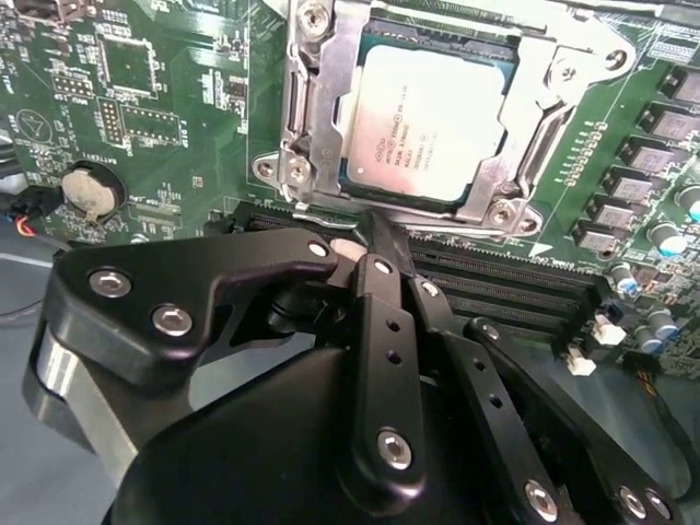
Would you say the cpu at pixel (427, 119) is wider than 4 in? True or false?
false
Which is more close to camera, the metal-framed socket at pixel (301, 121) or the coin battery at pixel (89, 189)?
metal-framed socket
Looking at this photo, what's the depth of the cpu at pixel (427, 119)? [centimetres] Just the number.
12.7
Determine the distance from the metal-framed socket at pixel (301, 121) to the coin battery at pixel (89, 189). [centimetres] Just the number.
8.8
